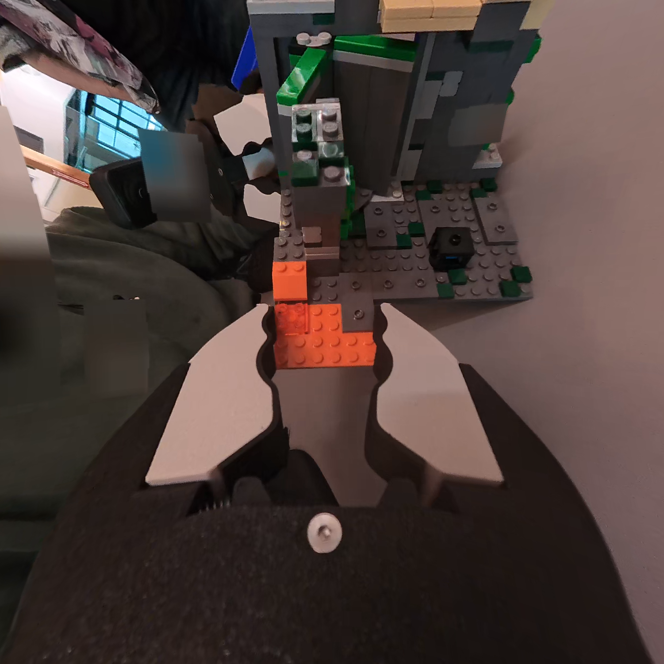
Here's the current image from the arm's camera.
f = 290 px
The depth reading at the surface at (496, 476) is 6.3 cm.
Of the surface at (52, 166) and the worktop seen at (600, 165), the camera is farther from the surface at (52, 166).
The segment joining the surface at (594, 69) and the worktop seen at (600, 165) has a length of 5.8 cm.
